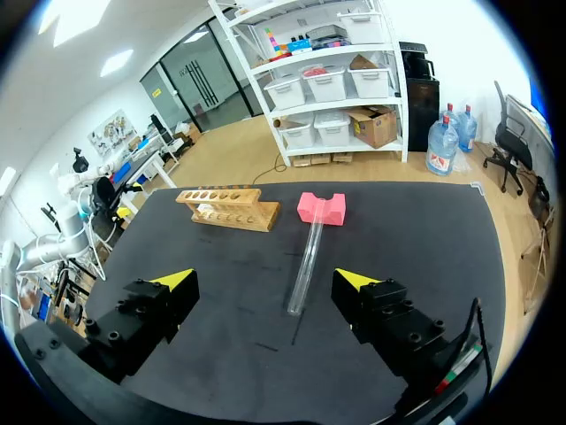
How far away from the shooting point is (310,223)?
1.134 ft

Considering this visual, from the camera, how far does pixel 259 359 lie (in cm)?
20.5

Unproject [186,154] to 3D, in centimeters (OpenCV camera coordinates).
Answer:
(-174.6, -106.8, 347.8)

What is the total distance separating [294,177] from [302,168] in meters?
0.13

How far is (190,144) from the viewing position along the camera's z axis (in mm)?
3672

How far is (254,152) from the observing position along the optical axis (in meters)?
2.33

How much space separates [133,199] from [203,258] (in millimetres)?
4035

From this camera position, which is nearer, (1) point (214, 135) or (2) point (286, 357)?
(2) point (286, 357)

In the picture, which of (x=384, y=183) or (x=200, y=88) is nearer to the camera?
(x=384, y=183)

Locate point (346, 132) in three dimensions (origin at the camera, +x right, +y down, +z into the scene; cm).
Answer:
(60.7, -59.6, 134.1)

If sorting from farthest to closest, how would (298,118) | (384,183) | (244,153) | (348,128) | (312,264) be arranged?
(244,153) > (298,118) > (348,128) > (384,183) > (312,264)

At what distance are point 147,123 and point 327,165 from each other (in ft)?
16.46

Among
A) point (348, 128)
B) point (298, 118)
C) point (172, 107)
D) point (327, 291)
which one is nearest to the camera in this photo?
point (327, 291)

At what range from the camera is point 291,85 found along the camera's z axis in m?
1.18

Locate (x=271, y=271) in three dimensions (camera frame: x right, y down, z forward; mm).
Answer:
(0, 111, 306)

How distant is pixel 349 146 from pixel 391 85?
0.75m

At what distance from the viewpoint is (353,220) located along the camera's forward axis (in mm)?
313

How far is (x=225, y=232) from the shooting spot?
0.41m

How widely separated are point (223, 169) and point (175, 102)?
304.2 cm

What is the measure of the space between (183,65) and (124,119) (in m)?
2.28

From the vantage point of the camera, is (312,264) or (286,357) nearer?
(286,357)

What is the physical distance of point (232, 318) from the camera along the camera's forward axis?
266 mm

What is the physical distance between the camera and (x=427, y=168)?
3.744ft
